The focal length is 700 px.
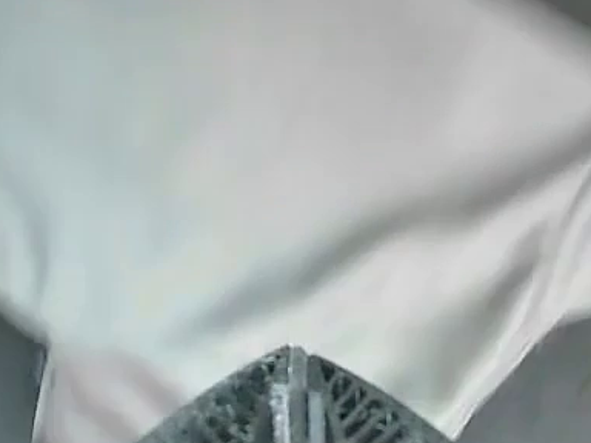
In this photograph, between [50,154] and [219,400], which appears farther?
[50,154]

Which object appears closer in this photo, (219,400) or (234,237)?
(219,400)

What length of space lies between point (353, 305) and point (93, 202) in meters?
0.095

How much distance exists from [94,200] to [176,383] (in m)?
0.071

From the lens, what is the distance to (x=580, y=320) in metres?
0.237

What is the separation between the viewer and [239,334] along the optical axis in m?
0.246

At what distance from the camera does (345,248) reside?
23.7cm

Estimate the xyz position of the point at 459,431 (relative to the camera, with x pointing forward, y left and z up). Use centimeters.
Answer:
(24.9, -6.0, -7.6)

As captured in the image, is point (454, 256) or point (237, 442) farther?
point (454, 256)

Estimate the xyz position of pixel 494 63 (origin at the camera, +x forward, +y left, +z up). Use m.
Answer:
(0.222, -0.063, 0.050)

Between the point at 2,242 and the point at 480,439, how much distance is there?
183 mm

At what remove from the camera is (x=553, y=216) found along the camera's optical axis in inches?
9.07

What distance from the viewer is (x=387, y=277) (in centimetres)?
23.8

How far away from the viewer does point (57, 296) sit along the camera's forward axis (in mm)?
248

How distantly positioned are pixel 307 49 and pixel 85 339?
12.7 cm

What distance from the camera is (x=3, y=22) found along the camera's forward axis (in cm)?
23.1

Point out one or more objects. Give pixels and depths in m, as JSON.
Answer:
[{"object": "shirt", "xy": [230, 102], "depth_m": 0.230}]

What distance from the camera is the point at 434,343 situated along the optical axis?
24.2 centimetres
